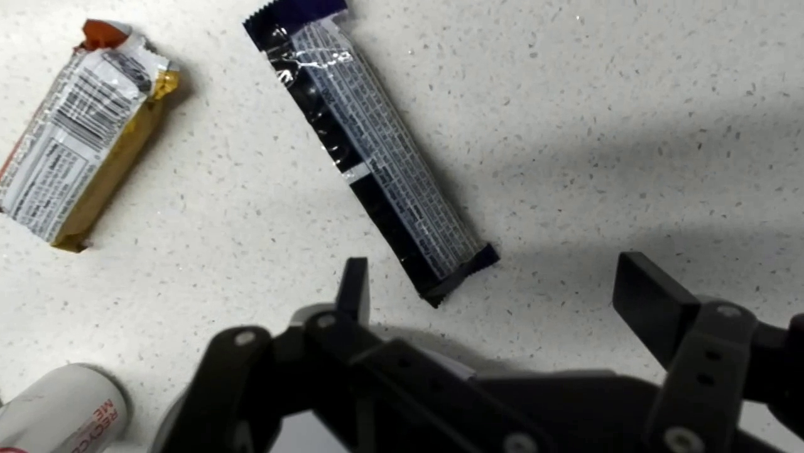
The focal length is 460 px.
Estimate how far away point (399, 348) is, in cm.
9.5
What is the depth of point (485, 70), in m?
0.213
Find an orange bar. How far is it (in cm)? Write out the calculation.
Position in the image: (81, 142)
Opposite edges: (31, 231), (144, 36)
Apparent span = √((144 − 31)² + (231 − 36)²) = 225 px
Actual span ≈ 11.3 cm
Depth = focal length × actual span / apparent span = 460 × 11.3 / 225 = 23.1 cm
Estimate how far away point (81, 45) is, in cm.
20.4
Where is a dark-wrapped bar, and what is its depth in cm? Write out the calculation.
Position in the image: (382, 157)
Opposite edges: (336, 166), (403, 121)
Apparent span = √((403 − 336)² + (166 − 121)²) = 81 px
Actual span ≈ 3.8 cm
Depth = focal length × actual span / apparent span = 460 × 3.8 / 81 = 21.6 cm
